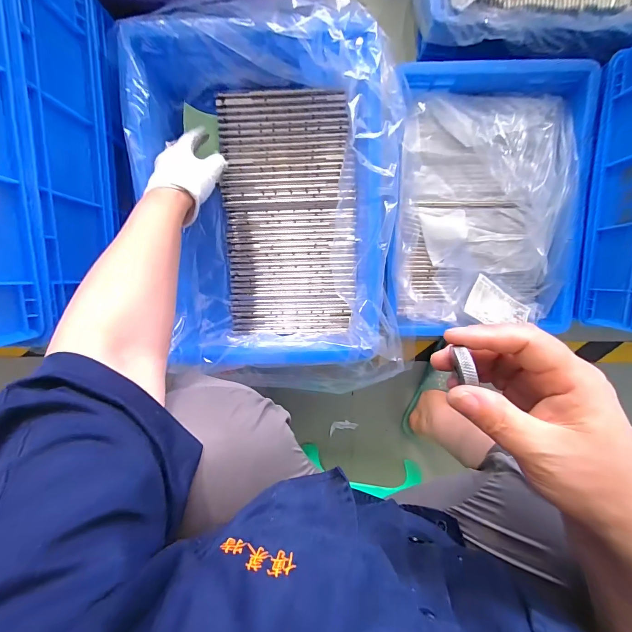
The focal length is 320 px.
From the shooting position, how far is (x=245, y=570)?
0.572 ft

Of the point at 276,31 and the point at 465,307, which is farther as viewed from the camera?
the point at 465,307

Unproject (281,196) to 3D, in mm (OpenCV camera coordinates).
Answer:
(-52, -181, 499)

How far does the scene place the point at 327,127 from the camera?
1.584 feet

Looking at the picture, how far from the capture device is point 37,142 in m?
0.330

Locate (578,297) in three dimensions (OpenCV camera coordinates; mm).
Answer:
(437, -29, 506)

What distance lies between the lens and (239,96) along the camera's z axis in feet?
1.584

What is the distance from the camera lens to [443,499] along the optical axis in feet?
1.268

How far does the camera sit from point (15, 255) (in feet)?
1.053

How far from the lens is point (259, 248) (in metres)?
0.519

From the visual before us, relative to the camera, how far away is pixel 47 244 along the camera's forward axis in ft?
1.114

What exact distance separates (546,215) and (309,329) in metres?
0.424

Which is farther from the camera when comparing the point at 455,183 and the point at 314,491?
the point at 455,183

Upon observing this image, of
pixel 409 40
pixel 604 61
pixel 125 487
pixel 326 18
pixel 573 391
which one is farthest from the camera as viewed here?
pixel 409 40

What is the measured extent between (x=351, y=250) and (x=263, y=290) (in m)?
0.158

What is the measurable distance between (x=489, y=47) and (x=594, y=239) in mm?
343

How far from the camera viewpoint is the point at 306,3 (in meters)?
0.370

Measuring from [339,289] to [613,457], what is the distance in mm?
405

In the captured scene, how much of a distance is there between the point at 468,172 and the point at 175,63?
45.8 centimetres

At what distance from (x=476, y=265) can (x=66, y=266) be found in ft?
1.943

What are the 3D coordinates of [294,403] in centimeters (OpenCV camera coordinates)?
(-4.3, 18.4, 65.4)

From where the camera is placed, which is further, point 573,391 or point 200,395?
point 200,395

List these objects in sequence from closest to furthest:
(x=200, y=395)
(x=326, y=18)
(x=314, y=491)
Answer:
(x=314, y=491) < (x=200, y=395) < (x=326, y=18)
